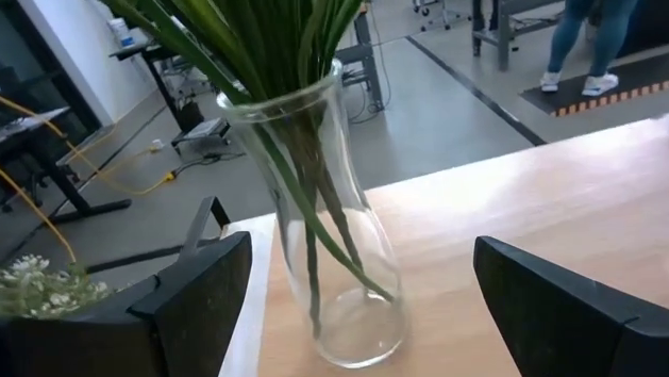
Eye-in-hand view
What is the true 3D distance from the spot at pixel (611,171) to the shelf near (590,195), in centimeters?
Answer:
3.1
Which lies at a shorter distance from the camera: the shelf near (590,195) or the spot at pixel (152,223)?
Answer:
shelf near (590,195)
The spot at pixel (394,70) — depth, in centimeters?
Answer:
369.3
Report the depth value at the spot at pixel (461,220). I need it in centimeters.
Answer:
23.4
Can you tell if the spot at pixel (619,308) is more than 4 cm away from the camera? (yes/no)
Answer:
Yes
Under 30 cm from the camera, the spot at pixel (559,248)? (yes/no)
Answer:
Yes
